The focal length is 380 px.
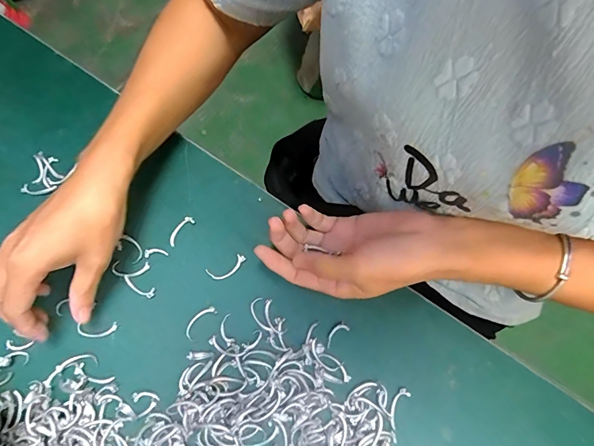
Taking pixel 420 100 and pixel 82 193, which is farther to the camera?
pixel 82 193

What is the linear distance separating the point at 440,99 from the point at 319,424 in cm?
24.7

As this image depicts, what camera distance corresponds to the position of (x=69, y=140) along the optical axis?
14.23 inches

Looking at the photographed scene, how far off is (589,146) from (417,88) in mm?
93

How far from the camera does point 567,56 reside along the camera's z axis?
0.18 meters

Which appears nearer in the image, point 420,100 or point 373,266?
point 420,100

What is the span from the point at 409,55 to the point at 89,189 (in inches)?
8.90

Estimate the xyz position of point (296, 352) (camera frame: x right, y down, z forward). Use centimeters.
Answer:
(0.0, 10.5, 30.3)

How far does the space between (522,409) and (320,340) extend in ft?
0.56

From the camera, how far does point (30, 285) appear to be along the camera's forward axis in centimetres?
25.0

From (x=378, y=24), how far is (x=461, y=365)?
26.3 cm

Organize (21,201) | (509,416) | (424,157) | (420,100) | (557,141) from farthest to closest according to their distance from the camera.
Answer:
(21,201), (509,416), (424,157), (420,100), (557,141)

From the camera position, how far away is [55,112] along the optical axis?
36.3 centimetres

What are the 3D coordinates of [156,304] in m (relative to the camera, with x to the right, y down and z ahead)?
(-0.118, 0.068, 0.315)

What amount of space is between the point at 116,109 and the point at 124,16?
1482 millimetres

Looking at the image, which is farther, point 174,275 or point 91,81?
point 91,81

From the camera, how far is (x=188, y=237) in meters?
0.33

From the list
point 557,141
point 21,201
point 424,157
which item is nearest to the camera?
point 557,141

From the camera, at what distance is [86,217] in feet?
0.84

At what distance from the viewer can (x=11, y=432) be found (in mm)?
278

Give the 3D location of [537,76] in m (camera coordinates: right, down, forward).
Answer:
(0.122, -0.075, 0.191)

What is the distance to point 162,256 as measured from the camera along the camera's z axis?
327 mm

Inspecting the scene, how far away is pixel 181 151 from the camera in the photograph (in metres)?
0.35
